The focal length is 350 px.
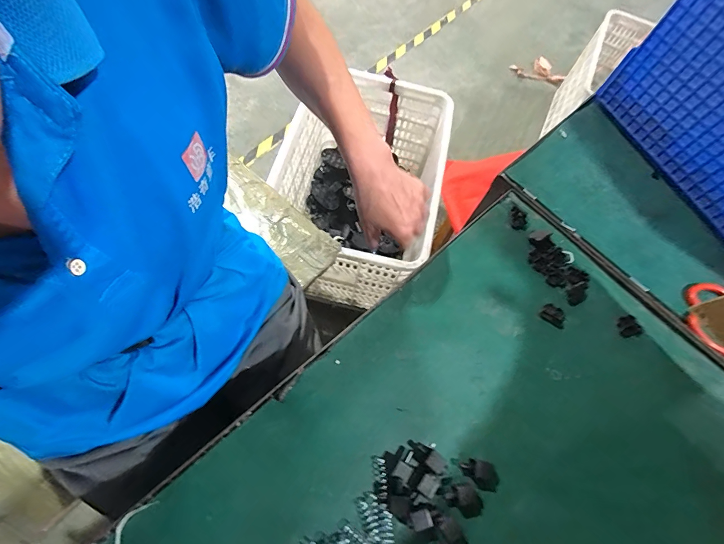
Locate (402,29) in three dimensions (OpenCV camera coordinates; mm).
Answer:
(194, -1167, 1686)

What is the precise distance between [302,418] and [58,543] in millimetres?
927

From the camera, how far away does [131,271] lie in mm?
240

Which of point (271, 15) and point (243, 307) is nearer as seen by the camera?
point (271, 15)

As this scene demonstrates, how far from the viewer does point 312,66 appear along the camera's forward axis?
0.36 m

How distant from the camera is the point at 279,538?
35.5 centimetres

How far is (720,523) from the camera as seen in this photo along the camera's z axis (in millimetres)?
375

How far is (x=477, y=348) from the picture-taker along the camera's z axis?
44.9cm

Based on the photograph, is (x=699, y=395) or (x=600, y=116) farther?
(x=600, y=116)

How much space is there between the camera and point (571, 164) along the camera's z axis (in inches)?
23.27

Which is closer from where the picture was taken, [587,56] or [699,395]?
[699,395]

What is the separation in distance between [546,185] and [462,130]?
4.027 ft

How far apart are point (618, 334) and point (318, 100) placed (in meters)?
0.48

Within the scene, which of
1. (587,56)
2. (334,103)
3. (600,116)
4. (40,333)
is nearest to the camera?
(40,333)

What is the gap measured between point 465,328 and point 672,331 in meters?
0.29

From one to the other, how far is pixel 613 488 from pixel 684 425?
12.9cm

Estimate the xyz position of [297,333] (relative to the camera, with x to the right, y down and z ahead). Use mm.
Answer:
(-94, 88, 507)

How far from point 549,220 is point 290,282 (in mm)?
412

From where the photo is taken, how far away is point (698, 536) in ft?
1.21

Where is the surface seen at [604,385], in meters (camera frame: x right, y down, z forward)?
(0.302, 0.141, 0.435)

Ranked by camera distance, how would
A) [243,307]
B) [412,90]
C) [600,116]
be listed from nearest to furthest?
[243,307], [600,116], [412,90]

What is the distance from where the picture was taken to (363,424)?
0.41m

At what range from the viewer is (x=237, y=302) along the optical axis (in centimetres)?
41.5
